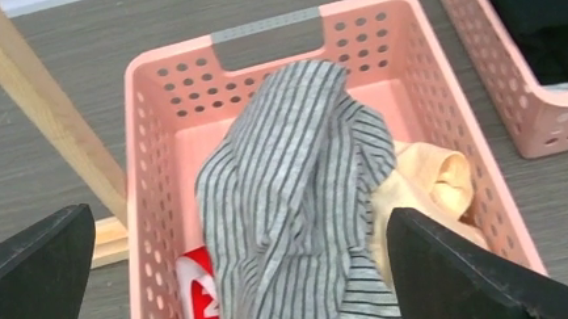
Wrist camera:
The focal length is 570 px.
Measured sideways from the fingers, the position of the pink basket at (558, 121) is 7.7 inches to the right.
Only counting the approach direction, the pink basket at (558, 121) is forward of the fingertip plane by 6.2 inches.
